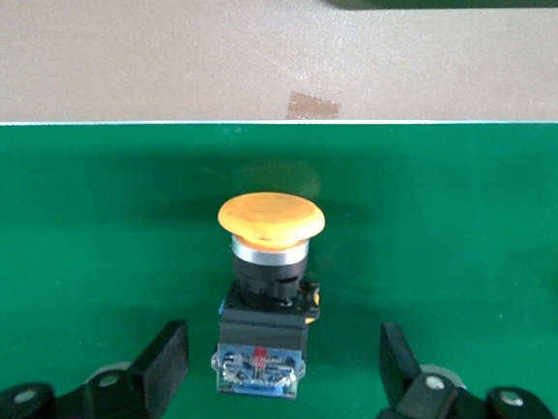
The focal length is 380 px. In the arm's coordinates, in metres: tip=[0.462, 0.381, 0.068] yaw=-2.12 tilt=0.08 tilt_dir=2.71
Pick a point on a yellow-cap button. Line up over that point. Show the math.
Yellow-cap button: pixel (272, 221)
Going straight down, the gripper lands at: (287, 335)
Gap right in the picture: about -0.003 m
Gap up in the picture: about 0.055 m
Picture right, in the arm's axes = (cos(yaw), sin(yaw)) = (cos(-2.12), sin(-2.12)) = (-0.522, -0.853)
Picture up, in the arm's axes = (-sin(yaw), cos(yaw)) = (0.853, -0.522)
Move = gap right * picture right + gap up * picture up = -0.003 * (-0.522, -0.853) + 0.055 * (0.853, -0.522) = (0.048, -0.026) m
Target = tip + move = (0.462, 0.381) + (0.048, -0.026) = (0.510, 0.355) m
Length of the move = sqrt(0.048^2 + (-0.026)^2) = 0.055 m
Already lined up (within 0.02 m)? 0.055 >= 0.02, so no
